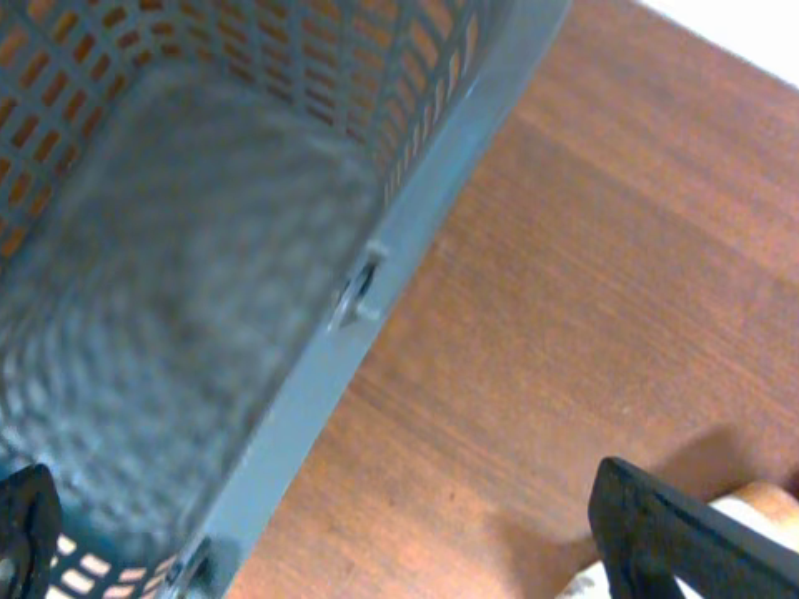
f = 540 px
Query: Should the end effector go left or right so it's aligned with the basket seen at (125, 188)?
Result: left
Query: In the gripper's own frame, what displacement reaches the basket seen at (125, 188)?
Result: left by 16.3cm, then down by 3.6cm, then forward by 35.2cm
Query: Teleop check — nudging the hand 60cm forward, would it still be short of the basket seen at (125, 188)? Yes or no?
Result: no
